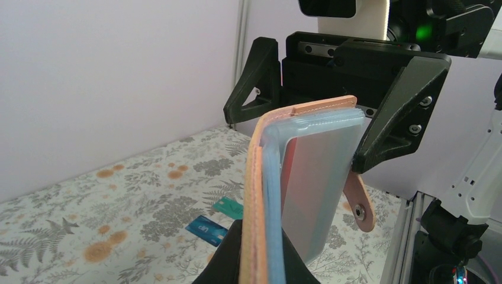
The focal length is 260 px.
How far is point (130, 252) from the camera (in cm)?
47.3
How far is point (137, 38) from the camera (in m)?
0.664
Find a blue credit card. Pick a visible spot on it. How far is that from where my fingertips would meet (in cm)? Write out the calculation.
Where the fingertips would meet: at (256, 234), depth: about 9.5 cm
Blue credit card: at (203, 227), depth: about 55.1 cm
Forward = object depth - fingertip depth = 55.1 - 9.5 = 45.6 cm
Right of the fingertips: about -10.7 cm
Down from the fingertips: about 15.1 cm
Distance = sqrt(forward^2 + right^2 + down^2) = sqrt(45.6^2 + (-10.7)^2 + 15.1^2) = 49.2 cm
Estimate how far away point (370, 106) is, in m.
0.198
